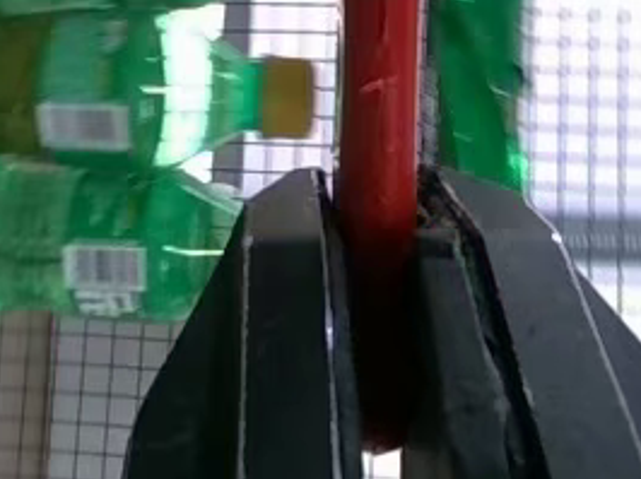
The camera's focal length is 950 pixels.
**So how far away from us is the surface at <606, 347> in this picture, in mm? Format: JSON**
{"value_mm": 71}

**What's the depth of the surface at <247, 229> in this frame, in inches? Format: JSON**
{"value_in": 3.2}

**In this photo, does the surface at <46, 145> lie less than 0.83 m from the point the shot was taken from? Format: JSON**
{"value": true}

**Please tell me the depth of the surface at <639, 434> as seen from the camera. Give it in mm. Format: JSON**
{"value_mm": 66}

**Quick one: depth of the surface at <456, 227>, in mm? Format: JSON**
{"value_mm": 85}

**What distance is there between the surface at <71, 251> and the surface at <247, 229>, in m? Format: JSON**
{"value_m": 0.291}

